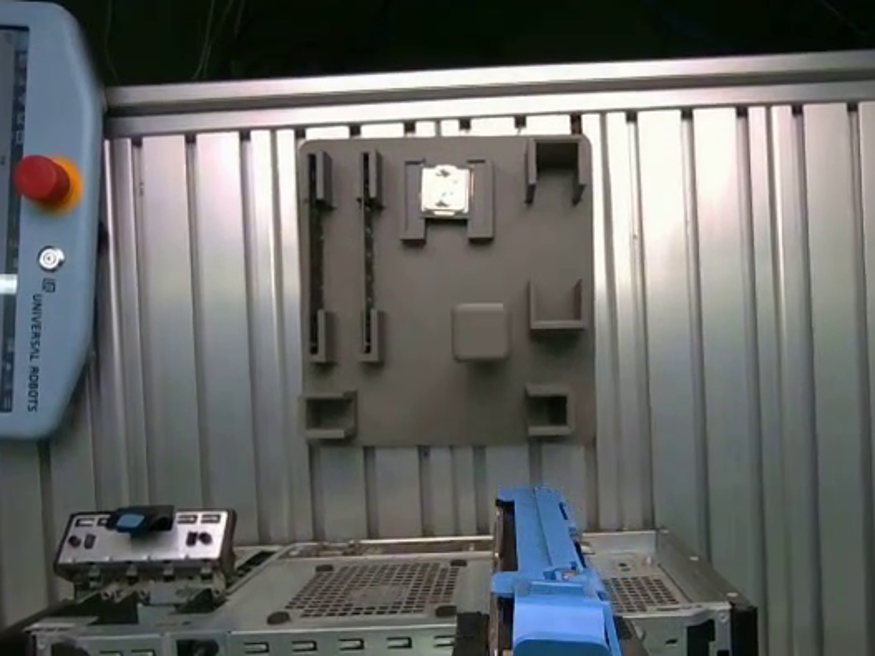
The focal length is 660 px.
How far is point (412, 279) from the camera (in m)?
0.462
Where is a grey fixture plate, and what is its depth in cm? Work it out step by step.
Position in the image: (444, 288)
Edges: (444, 136), (451, 443)
Apparent span = √((451 - 444)² + (443 - 136)²) = 307 px
Real span ≈ 21.7 cm
Distance = focal length × real span / apparent span = 660 × 21.7 / 307 = 46.7 cm
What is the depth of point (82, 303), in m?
0.441
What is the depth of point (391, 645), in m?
0.300
